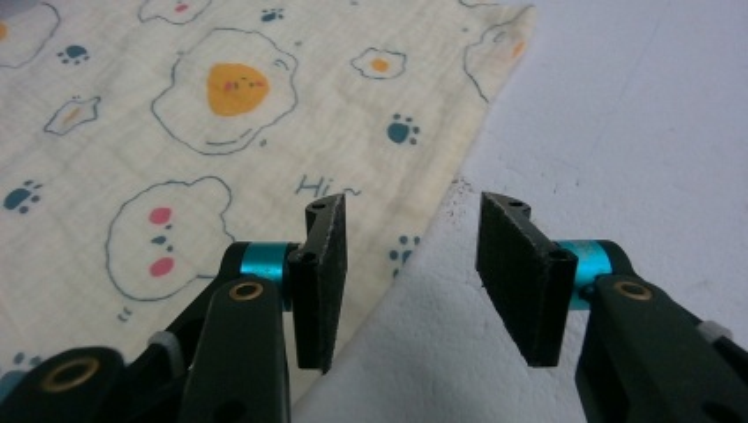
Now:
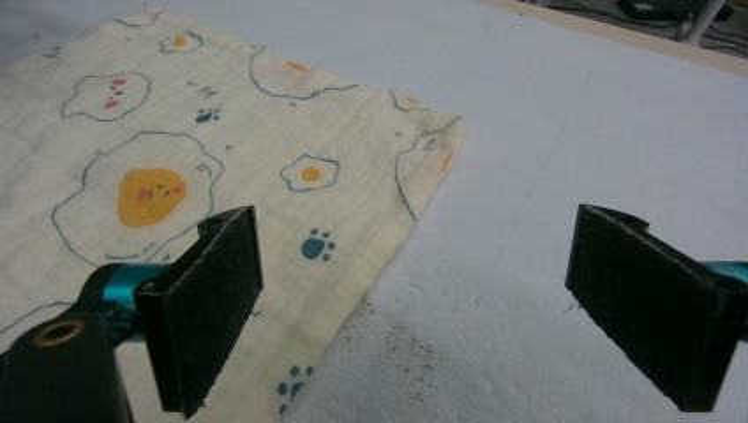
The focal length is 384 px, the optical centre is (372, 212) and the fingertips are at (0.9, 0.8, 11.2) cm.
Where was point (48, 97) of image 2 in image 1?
[125, 3]
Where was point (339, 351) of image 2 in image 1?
[443, 224]
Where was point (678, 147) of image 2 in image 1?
out of view
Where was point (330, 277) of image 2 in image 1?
[421, 159]
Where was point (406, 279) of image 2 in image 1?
[502, 163]
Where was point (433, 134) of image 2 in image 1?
[502, 26]
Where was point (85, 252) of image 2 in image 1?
[188, 139]
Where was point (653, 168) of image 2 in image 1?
out of view
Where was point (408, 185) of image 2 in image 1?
[478, 74]
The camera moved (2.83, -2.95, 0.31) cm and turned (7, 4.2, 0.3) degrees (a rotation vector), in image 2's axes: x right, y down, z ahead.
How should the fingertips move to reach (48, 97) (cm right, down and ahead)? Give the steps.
Match in image 1: (125, 3)
Lens distortion: small
Without the rotation = (125, 3) rotated by (-7, -4.2, -0.3) degrees = (98, 53)
Parallax in x = 98 - 48 = 50 px
Pixels from centre = 98 - 372 = -274 px
Depth = (focal length · move right - pixels from centre · move ahead) / parallax = (384 · 2.83 - (-274) · 0.31) / 50 = (1086.72 - (-84.94)) / 50 = 1171.66 / 50 = 23.4 cm
Right of the camera ≈ -20.0 cm
Down from the camera ≈ -7.1 cm
From the fingertips = (right, down, depth) - fingertips = (-20.0, -7.1, 23.4) - (0.9, 0.8, 11.2) = (-20.9, -7.9, 12.2) cm
Between the fingers? no
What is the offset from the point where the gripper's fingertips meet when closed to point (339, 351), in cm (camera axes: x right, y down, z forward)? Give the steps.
Match in image 1: (443, 224)
Lens distortion: small
Without the rotation = (443, 224) rotated by (-7, -4.2, -0.3) degrees = (415, 271)
Parallax in y = 271 - 351 = -80 px
Pixels from centre = 271 - 212 = 59 px
Depth = (focal length · move down - pixels from centre · move ahead) / parallax = (384 · (-2.95) - 59 · 0.31) / (-80) = (-1132.8 - 18.29) / (-80) = -1151.09 / (-80) = 14.4 cm
Right of the camera = (x - centre x) · depth / focal length = (339 - 372) · 14.4 / 384 = -1.2 cm
Down from the camera = (y - centre y) · depth / focal length = (351 - 212) · 14.4 / 384 = 5.2 cm
From the fingertips = (right, down, depth) - fingertips = (-1.2, 5.2, 14.4) - (0.9, 0.8, 11.2) = (-2.1, 4.4, 3.2) cm
Between the fingers? no
